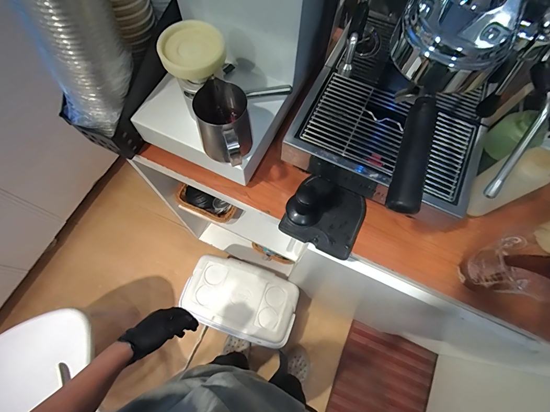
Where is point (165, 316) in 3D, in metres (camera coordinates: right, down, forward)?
(-0.212, 0.214, 0.565)

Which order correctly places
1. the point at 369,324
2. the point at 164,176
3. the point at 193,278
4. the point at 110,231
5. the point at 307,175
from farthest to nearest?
the point at 110,231 > the point at 369,324 > the point at 193,278 > the point at 164,176 > the point at 307,175

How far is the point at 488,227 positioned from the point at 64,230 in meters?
1.665

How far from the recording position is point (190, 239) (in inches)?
53.80

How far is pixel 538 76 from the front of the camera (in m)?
0.316

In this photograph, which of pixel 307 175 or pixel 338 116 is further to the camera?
pixel 307 175

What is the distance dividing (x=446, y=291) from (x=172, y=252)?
3.865ft

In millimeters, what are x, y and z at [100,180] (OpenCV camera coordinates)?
(-873, -127, 1461)

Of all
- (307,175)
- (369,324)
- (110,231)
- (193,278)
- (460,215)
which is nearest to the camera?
(460,215)

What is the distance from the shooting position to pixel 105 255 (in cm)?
138.4

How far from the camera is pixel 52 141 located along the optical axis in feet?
3.684

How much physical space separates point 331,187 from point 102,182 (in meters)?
1.360

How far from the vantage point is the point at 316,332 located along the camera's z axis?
1295mm

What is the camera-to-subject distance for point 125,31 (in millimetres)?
419

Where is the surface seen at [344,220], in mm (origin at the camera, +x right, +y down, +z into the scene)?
(121, 26, 510)

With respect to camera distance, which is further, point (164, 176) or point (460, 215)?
point (164, 176)

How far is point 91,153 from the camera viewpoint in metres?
1.307

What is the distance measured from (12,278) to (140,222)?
1.713 ft

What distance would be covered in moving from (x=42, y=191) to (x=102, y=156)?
0.954ft

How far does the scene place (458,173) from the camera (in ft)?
1.398

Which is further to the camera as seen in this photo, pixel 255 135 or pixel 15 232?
pixel 15 232

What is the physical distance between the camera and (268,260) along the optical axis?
1.222m

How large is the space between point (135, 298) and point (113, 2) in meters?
1.231
